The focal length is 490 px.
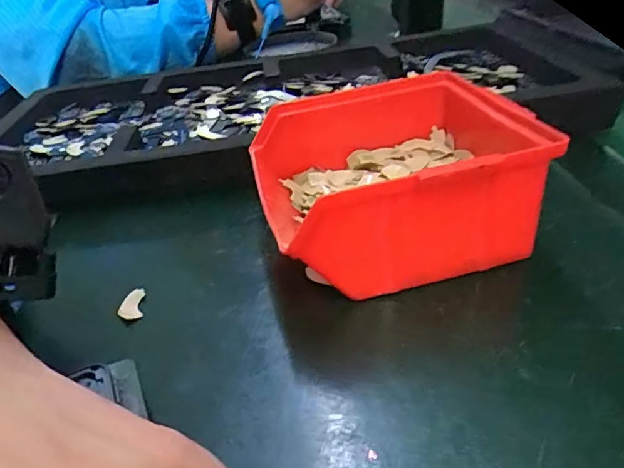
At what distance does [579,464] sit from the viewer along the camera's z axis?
0.165 m

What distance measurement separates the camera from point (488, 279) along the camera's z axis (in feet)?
0.791

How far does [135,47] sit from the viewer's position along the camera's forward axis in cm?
51.3

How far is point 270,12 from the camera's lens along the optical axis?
53.8 centimetres

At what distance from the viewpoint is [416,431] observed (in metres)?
0.181

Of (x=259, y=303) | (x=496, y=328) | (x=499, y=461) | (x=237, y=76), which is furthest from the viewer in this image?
(x=237, y=76)

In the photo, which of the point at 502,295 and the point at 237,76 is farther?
the point at 237,76

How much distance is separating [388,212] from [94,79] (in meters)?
0.426

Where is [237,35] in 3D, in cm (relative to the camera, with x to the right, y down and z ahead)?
(-8.6, -23.0, 57.0)

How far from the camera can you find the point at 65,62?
50.0 centimetres

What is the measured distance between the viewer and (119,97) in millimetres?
501

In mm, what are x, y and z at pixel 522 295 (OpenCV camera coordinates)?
(98, 29, 229)

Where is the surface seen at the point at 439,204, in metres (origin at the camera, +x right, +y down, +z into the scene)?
(0.055, -0.013, 0.211)

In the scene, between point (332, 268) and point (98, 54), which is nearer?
point (332, 268)

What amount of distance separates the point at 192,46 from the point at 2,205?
43.5cm

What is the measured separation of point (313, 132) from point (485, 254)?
0.136 metres

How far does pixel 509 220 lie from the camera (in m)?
0.228

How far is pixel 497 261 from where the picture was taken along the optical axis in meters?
0.243

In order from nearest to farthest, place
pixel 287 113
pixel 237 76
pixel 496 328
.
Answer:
pixel 496 328 < pixel 287 113 < pixel 237 76

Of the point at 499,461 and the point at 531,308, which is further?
the point at 531,308

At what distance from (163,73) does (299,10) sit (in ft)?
0.553

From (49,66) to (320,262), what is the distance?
424 millimetres
